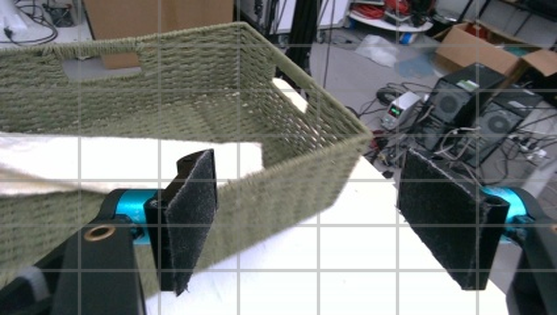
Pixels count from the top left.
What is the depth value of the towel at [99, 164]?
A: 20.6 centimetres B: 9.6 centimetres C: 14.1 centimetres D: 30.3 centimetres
D
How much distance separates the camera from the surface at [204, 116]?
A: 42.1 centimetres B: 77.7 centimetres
A
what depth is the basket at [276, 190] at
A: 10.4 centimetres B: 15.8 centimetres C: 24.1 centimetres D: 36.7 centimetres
C
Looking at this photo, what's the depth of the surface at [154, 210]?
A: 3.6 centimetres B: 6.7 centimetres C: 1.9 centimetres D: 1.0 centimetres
B
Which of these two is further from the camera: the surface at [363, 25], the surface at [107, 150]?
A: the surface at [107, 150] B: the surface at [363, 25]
B
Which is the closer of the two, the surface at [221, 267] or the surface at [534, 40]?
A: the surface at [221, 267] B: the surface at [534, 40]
A
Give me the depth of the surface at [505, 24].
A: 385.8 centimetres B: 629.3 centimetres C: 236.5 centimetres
C
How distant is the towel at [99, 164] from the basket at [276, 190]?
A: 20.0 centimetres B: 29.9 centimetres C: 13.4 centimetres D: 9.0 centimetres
A
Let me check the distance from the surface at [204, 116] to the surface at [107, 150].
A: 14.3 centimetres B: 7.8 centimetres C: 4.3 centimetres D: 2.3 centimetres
A
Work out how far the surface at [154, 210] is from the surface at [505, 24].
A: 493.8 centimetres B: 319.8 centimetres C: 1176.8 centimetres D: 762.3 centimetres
B
